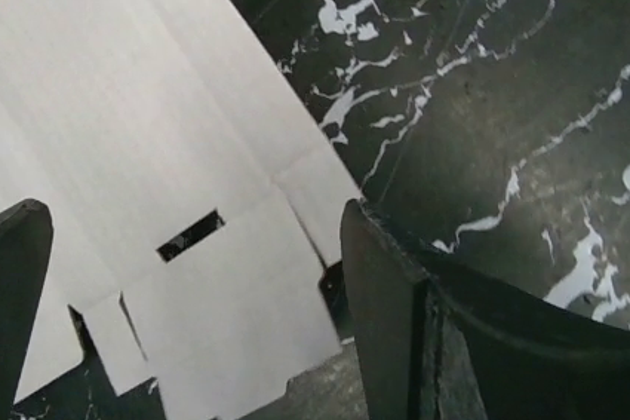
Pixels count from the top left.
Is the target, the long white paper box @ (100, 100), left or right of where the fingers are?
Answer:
Left
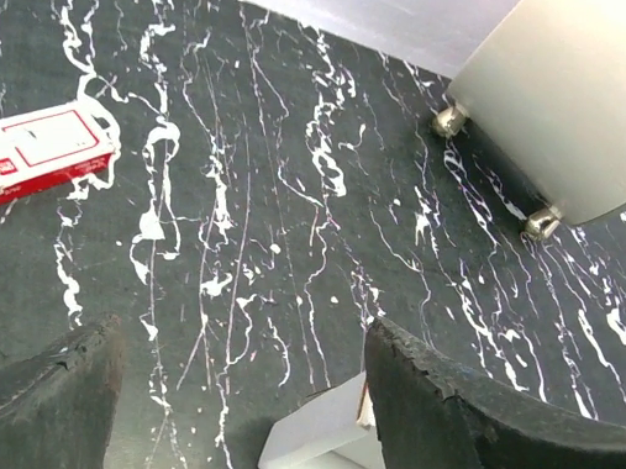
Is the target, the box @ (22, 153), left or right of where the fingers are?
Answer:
Left
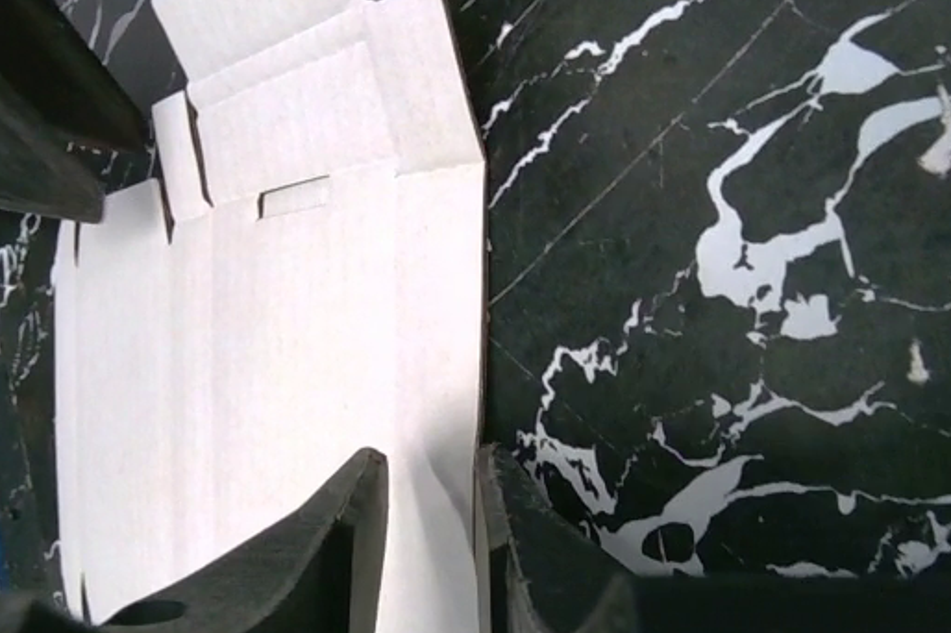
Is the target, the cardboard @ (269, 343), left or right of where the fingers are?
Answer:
Left
